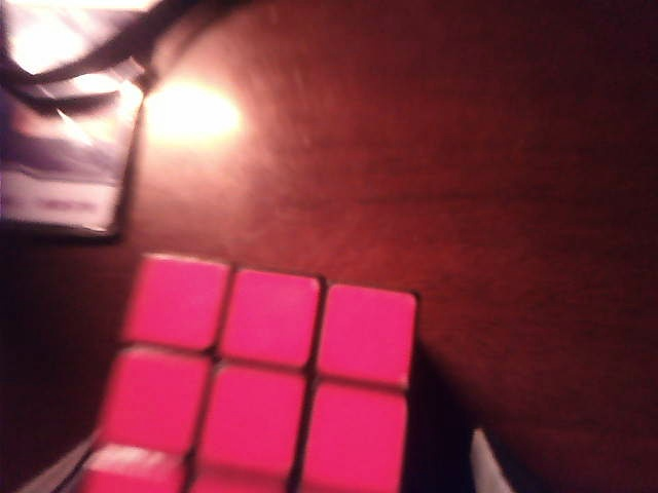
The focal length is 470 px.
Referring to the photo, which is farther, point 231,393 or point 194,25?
point 194,25

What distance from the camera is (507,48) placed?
0.16 m

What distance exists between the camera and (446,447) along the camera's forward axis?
5.15 inches

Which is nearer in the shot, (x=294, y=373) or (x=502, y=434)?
(x=294, y=373)

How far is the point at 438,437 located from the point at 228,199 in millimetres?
96

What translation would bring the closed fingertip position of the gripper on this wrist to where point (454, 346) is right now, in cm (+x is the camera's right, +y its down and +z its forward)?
(4.4, -0.9, 4.2)

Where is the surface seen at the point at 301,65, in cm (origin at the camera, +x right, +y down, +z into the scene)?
(-1.2, -6.4, 16.3)

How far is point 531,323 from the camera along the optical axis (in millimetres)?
138

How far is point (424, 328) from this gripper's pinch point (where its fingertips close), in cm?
5.8

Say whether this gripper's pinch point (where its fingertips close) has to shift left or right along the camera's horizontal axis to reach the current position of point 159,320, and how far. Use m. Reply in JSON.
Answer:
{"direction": "left", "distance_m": 0.025}

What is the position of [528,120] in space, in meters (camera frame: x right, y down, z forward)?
(0.063, -0.042, 0.155)

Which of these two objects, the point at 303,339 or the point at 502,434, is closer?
the point at 303,339

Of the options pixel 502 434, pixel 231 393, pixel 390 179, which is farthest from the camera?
pixel 390 179

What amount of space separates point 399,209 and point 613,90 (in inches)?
3.27

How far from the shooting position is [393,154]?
15.3 centimetres

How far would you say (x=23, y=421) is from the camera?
0.446 ft

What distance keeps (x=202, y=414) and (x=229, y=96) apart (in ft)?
0.37

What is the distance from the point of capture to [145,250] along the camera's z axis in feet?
0.49

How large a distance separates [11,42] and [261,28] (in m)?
0.09

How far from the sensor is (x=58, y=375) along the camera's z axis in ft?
0.46

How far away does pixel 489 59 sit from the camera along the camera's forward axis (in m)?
0.16

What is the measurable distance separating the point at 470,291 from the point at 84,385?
0.12 metres

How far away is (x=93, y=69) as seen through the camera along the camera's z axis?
0.526ft

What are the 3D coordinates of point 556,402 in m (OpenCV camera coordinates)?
(0.062, 0.044, 0.132)

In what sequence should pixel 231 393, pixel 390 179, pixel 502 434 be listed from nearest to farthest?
1. pixel 231 393
2. pixel 502 434
3. pixel 390 179

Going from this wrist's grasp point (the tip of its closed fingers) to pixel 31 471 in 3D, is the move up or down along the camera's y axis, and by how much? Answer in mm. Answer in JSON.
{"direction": "down", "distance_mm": 26}
